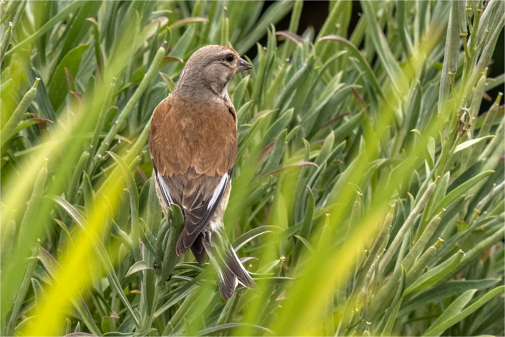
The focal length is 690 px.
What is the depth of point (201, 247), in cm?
34.3
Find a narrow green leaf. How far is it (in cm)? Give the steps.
Location: (98, 251)
Opposite edges: (58, 195), (139, 324)
Size in the image = √((139 − 58)² + (324 − 195)²) = 152 px
Physical size ≈ 7.3 cm
Distance = focal length × physical size ÷ size in the image = 690 × 7.3 ÷ 152 = 33.1 cm
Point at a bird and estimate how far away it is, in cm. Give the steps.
Location: (200, 158)
Opposite edges: (196, 51), (222, 297)
Size in the image = √((222 − 196)² + (297 − 51)²) = 247 px
Physical size ≈ 12.8 cm
Distance = focal length × physical size ÷ size in the image = 690 × 12.8 ÷ 247 = 35.8 cm
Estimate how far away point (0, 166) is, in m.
0.392
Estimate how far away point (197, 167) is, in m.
0.348
